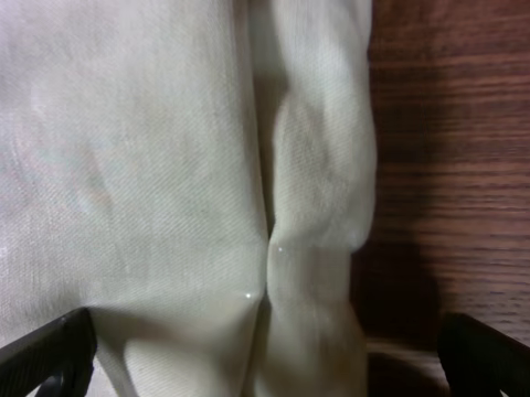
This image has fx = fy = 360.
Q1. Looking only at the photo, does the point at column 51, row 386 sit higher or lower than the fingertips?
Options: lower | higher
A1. lower

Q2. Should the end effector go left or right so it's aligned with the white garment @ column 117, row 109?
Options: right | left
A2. left

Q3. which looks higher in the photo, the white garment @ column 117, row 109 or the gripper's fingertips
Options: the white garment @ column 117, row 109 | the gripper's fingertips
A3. the white garment @ column 117, row 109

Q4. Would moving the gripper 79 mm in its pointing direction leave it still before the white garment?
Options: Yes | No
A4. No

